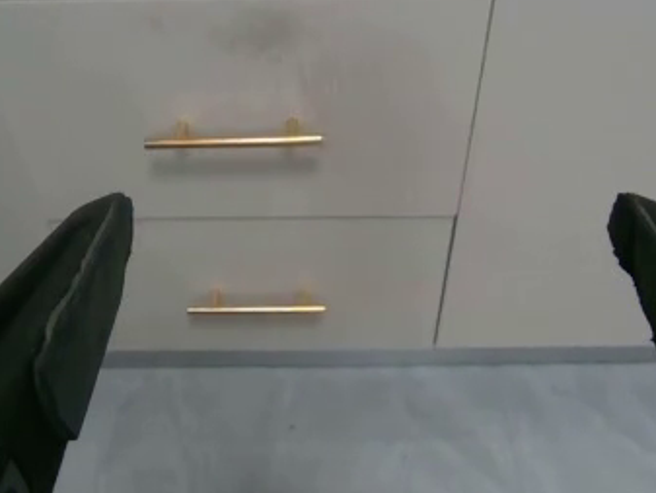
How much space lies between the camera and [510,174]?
1.732ft

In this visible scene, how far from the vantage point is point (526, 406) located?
2.453 ft

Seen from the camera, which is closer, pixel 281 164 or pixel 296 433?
pixel 281 164

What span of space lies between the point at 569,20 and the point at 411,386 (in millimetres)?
464

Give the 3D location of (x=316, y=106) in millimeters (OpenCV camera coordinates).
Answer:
(-9, -107, 480)

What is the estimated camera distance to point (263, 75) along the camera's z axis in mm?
461

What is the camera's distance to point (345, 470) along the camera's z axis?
707mm

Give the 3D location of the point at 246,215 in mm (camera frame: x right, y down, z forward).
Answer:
(-72, -27, 556)

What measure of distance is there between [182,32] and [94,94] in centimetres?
8.8

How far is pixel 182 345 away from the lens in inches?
27.11

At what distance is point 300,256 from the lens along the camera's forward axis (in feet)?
1.947

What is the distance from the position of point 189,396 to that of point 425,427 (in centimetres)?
27.6

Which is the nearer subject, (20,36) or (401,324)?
(20,36)

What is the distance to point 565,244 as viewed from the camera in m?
0.585

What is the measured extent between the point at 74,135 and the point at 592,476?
63.0 centimetres

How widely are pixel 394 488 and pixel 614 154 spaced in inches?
16.35

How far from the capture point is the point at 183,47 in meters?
0.446

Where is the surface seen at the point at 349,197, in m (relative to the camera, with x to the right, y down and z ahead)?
(0.018, -0.042, 0.545)

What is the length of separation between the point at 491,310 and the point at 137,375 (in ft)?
1.389

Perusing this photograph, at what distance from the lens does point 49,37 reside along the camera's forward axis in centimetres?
44.0
